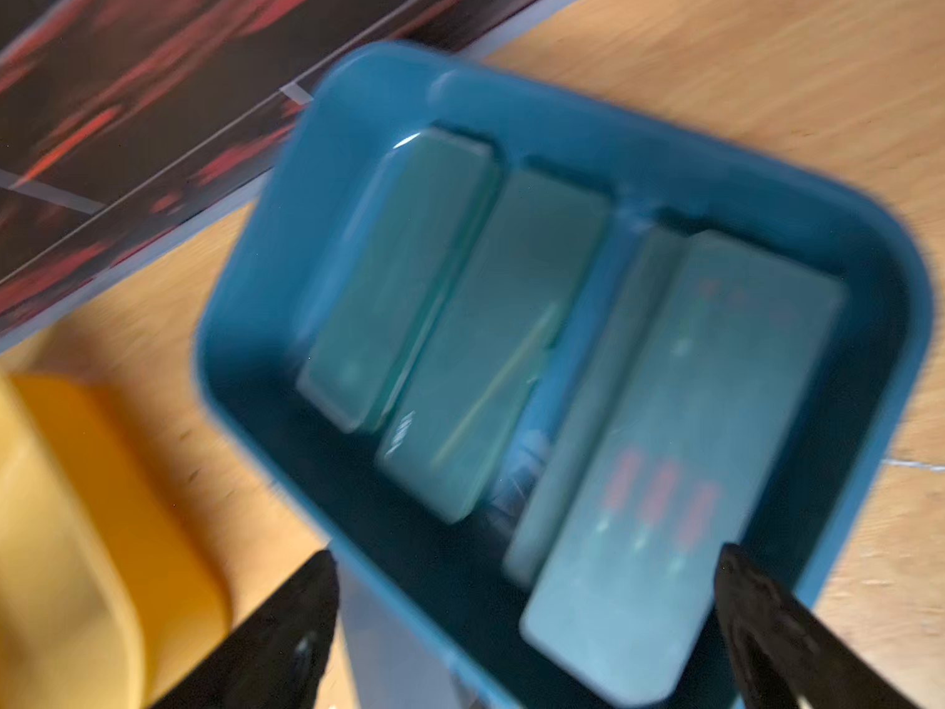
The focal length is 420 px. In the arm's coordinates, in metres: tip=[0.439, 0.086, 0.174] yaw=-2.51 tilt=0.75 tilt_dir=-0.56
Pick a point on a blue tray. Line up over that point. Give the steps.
Blue tray: at (557, 112)
Going straight down, the gripper lands at: (604, 502)
Error right in the image: about -0.016 m
Error up in the image: about 0.184 m
Image right, in the arm's axes = (cos(yaw), sin(yaw)) = (cos(-2.51), sin(-2.51)) = (-0.807, -0.590)
Image up, in the arm's axes = (-sin(yaw), cos(yaw)) = (0.590, -0.807)
Move = error right * image right + error up * image up = -0.016 * (-0.807, -0.590) + 0.184 * (0.590, -0.807) = (0.121, -0.139) m
New position = tip + move = (0.439, 0.086) + (0.121, -0.139) = (0.560, -0.053) m
Length of the move = sqrt(0.121^2 + (-0.139)^2) = 0.184 m
Lined up before moving (within 0.02 m)? 0.184 >= 0.02, so no
